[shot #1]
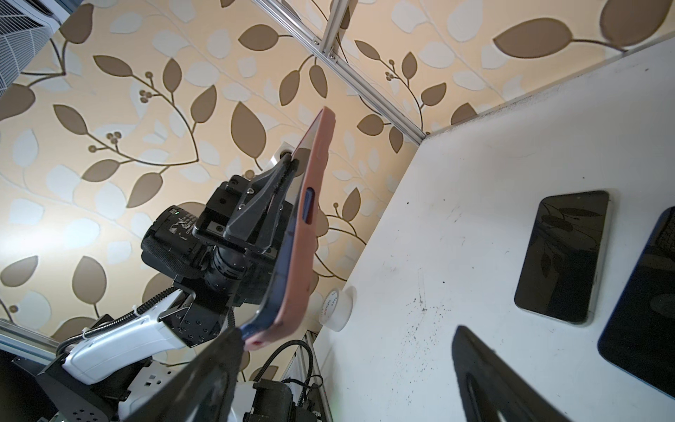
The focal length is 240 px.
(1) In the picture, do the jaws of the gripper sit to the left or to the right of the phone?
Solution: Left
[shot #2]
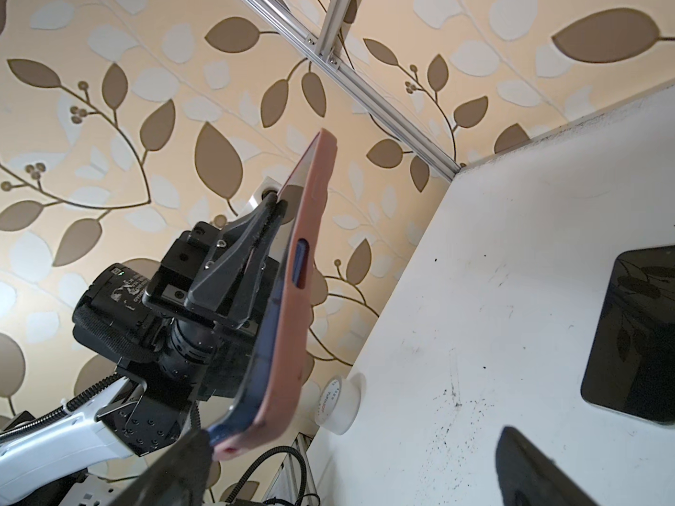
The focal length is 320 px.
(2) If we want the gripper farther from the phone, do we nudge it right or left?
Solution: Left
